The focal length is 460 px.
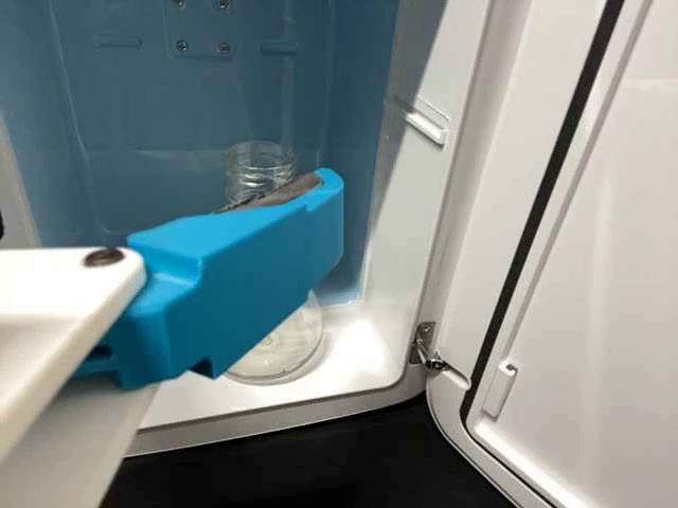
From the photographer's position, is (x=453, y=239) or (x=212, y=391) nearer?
(x=453, y=239)

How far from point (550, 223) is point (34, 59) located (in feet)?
1.021

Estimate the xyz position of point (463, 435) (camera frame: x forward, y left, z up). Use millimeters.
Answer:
(270, -75, -105)

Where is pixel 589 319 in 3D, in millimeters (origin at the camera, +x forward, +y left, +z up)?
(198, -108, -27)

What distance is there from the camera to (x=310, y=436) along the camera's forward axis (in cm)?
28.8

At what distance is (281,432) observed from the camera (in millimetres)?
288

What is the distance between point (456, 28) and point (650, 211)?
0.109 metres

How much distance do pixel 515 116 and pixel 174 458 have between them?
0.833ft

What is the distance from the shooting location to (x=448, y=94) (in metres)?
0.213

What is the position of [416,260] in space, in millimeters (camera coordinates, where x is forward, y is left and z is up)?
(256, -46, -3)

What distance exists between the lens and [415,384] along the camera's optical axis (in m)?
0.297

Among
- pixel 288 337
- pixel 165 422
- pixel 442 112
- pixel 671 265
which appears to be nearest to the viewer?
pixel 671 265

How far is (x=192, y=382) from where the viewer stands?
280 millimetres

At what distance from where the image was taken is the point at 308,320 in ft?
1.080

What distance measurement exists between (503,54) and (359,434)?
0.227 metres

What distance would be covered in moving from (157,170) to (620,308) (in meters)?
0.327

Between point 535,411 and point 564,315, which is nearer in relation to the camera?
point 564,315

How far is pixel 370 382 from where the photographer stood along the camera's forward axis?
29.1 centimetres

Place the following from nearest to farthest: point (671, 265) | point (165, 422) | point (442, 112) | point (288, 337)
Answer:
point (671, 265) < point (442, 112) < point (165, 422) < point (288, 337)

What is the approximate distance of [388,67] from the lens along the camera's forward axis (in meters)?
0.265

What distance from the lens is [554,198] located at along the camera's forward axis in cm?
18.9

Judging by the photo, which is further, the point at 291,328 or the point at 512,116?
the point at 291,328

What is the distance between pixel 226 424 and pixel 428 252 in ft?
0.506
